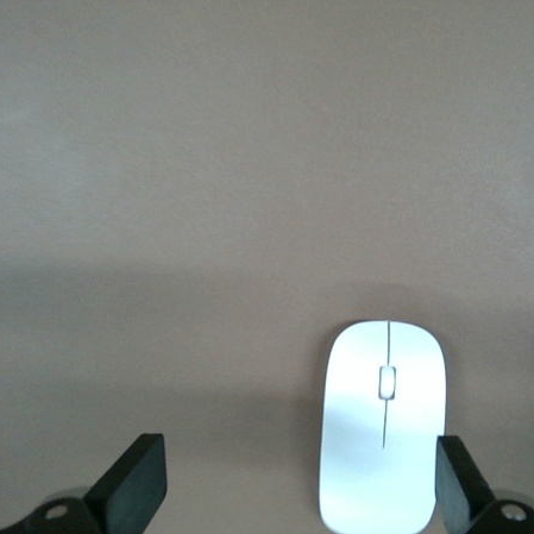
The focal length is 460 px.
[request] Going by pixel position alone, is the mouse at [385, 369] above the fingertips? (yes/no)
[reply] Yes.
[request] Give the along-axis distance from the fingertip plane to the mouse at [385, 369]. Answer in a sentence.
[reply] Projected onto the approach axis, the distance from the fingertips to the mouse comes to 5.0 centimeters.
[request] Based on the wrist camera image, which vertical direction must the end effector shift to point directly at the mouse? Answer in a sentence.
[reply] Seen from the hand camera, aiming at the mouse calls for a shift up.
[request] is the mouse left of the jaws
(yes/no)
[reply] No.
